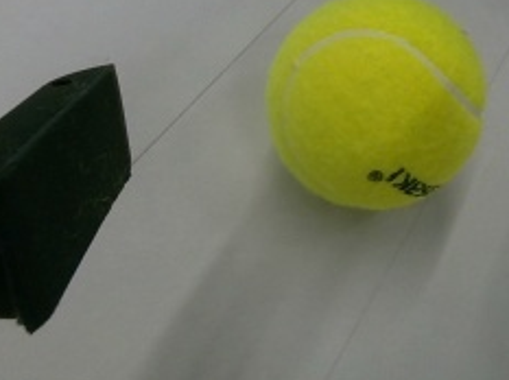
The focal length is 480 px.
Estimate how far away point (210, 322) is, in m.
0.142
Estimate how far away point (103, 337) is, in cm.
13.7
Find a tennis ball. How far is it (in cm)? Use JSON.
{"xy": [376, 86], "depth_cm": 11.9}
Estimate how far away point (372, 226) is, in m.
0.164
